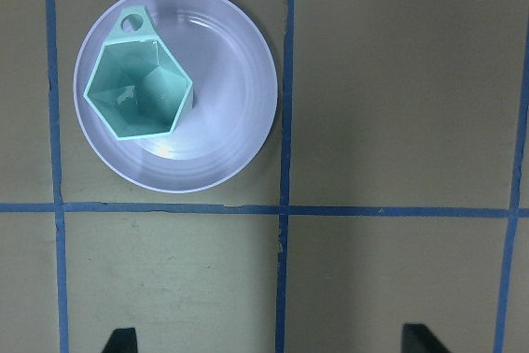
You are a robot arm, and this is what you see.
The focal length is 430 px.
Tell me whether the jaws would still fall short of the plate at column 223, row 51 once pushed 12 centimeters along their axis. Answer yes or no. Yes
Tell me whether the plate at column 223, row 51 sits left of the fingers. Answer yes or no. Yes
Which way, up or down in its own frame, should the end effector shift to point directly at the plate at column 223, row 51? Up
